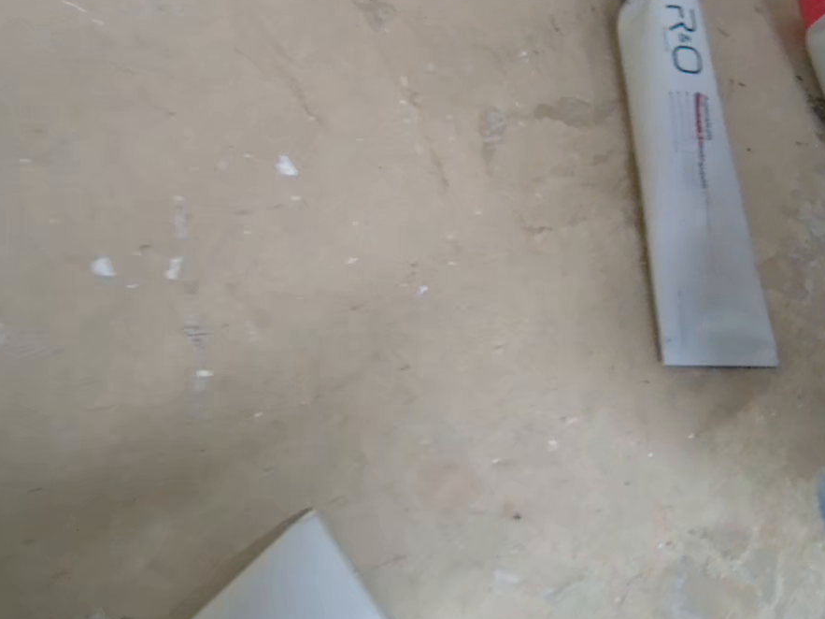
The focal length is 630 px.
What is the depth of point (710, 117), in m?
0.250
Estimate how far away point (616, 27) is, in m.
0.294
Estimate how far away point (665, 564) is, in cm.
20.3
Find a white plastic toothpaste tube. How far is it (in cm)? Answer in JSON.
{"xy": [698, 230], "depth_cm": 24.0}
